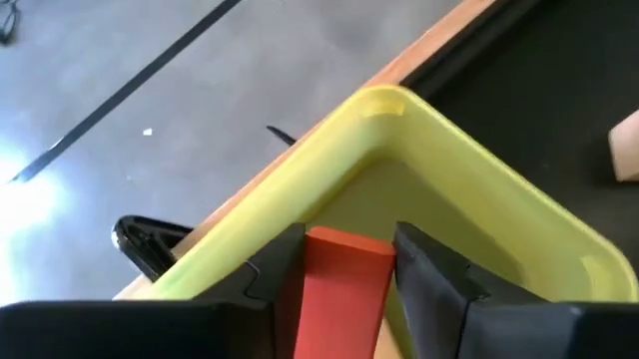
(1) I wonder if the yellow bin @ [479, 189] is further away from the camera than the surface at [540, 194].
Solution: yes
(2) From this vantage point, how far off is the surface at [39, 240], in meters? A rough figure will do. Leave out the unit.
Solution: 1.37
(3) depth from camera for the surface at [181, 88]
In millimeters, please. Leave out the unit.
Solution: 1411
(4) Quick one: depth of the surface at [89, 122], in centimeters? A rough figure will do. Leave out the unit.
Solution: 150
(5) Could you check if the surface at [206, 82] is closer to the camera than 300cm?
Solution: yes
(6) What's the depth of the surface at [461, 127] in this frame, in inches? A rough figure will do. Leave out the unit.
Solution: 8
